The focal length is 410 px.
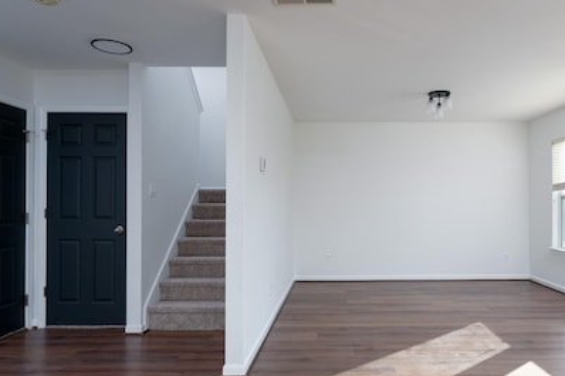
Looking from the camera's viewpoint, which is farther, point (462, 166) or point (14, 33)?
point (462, 166)

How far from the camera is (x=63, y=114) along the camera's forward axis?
4.42m

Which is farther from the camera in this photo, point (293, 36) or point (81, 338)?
point (81, 338)

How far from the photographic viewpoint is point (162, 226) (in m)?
4.62

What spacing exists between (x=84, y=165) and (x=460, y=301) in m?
4.40

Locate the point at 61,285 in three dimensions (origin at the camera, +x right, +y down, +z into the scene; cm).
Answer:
(-212, 97, 434)

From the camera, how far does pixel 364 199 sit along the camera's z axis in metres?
6.31

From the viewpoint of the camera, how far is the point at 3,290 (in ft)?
13.3

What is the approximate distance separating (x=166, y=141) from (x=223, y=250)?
4.56 feet

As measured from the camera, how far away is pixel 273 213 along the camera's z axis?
429 centimetres

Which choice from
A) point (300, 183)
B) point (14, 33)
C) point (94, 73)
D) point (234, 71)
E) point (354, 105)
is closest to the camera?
point (234, 71)

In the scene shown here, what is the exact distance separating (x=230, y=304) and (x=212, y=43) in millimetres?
2111

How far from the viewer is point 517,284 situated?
220 inches

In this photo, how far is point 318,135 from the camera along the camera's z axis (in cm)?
644

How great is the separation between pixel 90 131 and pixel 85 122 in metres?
0.09

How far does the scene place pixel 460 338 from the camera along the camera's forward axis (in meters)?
3.42

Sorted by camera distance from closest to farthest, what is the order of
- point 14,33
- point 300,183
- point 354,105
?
point 14,33 < point 354,105 < point 300,183

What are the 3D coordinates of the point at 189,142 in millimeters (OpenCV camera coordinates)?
(-1184, -592, 5666)

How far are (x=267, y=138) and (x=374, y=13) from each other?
1.60 m

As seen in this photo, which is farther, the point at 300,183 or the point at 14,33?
the point at 300,183

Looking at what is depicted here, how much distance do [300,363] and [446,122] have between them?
4.58m

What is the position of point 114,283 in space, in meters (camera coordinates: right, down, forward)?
(-1.61, 0.94, 4.26)

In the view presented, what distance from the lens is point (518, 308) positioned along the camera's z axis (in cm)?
431
